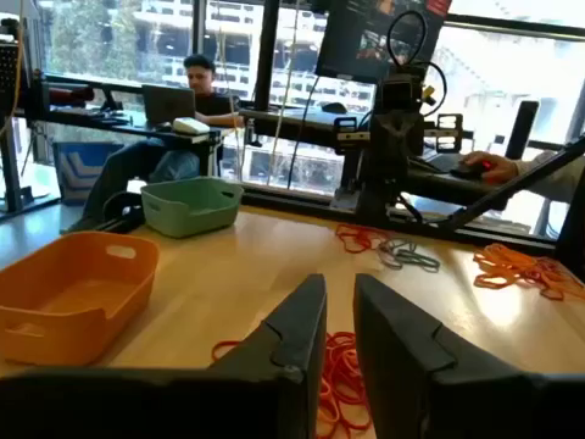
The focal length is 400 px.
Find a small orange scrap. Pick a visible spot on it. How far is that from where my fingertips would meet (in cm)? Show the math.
Where the fingertips would meet: pixel (337, 292), depth: about 11.0 cm
Small orange scrap: pixel (507, 266), depth: about 61.9 cm
Forward = object depth - fingertip depth = 61.9 - 11.0 = 50.9 cm
Right of the fingertips: about 31.5 cm
Down from the fingertips: about 4.9 cm
Straight-line distance = sqrt(forward^2 + right^2 + down^2) = sqrt(50.9^2 + 31.5^2 + 4.9^2) = 60.1 cm
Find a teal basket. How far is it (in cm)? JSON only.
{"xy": [204, 200], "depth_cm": 71.2}
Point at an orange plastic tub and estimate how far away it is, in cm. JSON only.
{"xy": [57, 304], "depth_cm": 38.7}
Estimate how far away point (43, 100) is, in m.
2.001
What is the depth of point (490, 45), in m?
2.651
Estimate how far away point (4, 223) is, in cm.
238.3
